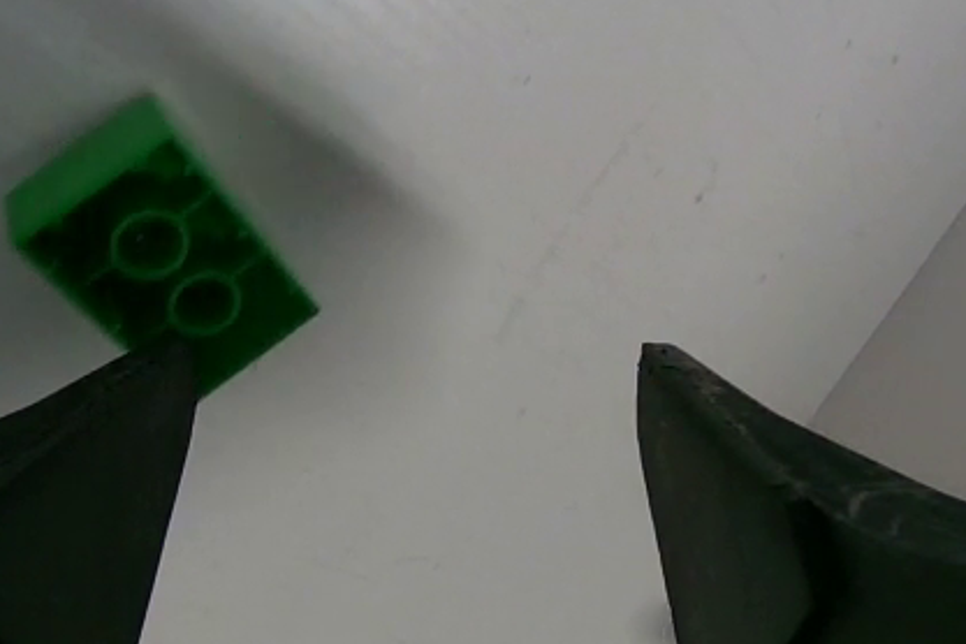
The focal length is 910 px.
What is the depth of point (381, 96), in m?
0.185
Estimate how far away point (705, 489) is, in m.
0.110
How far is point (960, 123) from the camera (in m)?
0.270
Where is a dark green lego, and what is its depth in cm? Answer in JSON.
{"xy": [123, 221], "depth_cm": 15.2}
